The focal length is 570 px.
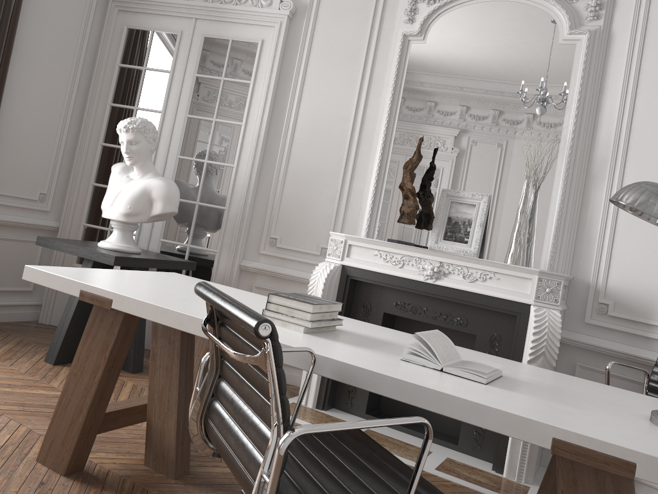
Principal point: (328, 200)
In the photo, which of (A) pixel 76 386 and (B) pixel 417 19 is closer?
(A) pixel 76 386

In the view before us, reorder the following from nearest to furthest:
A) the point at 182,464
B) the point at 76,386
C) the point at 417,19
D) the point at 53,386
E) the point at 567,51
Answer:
the point at 76,386
the point at 182,464
the point at 53,386
the point at 567,51
the point at 417,19

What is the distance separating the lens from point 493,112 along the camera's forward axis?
3.81 m

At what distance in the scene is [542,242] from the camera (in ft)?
11.6

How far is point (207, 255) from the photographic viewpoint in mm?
4348

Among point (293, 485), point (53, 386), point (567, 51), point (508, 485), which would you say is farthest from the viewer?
point (567, 51)

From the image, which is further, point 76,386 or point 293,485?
point 76,386

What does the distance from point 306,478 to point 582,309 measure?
8.53ft

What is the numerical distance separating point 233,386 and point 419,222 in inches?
107

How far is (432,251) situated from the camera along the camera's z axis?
344 cm

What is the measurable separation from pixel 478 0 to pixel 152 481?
351 centimetres

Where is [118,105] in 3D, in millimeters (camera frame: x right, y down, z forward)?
(-1712, -777, 4620)

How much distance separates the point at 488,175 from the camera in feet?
12.3

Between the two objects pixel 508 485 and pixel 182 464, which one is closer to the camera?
pixel 182 464

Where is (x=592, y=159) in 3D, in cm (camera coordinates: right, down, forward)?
(164, -26, 352)

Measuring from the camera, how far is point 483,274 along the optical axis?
3.32 metres

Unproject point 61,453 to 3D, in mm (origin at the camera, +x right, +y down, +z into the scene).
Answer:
(-1044, 986, 2216)

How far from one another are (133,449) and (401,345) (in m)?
1.35

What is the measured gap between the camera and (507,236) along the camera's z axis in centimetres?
365

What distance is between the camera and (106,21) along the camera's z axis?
471 centimetres

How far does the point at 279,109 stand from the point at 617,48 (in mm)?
2363

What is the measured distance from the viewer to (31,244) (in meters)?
4.50

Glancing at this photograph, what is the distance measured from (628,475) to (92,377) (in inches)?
72.4
